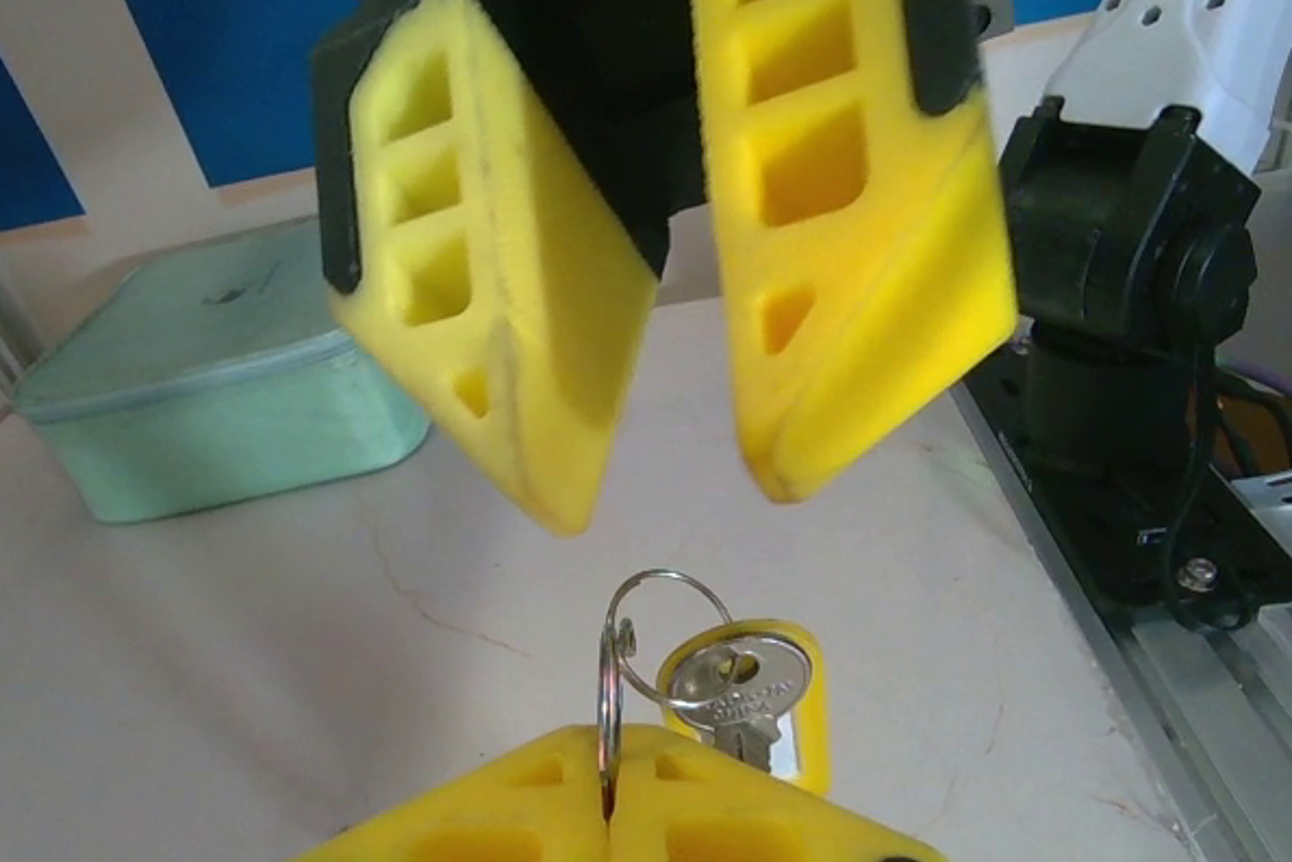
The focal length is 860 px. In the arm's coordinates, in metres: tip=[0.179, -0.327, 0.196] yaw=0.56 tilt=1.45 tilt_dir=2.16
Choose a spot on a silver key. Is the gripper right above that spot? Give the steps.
Silver key: at (774, 669)
Where the gripper would land: below the picture
Offset right in the picture ≈ 0.019 m
Offset up in the picture ≈ 0.012 m
Picture right, in the arm's axes = (cos(yaw), sin(yaw)) = (cos(0.56), sin(0.56)) = (0.847, 0.531)
Picture up, in the arm's axes = (-sin(yaw), cos(yaw)) = (-0.531, 0.847)
Move = offset right × picture right + offset up × picture up = 0.019 × (0.847, 0.531) + 0.012 × (-0.531, 0.847) = (0.010, 0.020) m
New position = tip + move = (0.179, -0.327) + (0.010, 0.020) = (0.189, -0.307) m
Distance to move = √(0.010² + 0.020²) = 0.022 m
Lined up (within 0.02 m)? 0.022 ≥ 0.02, so no
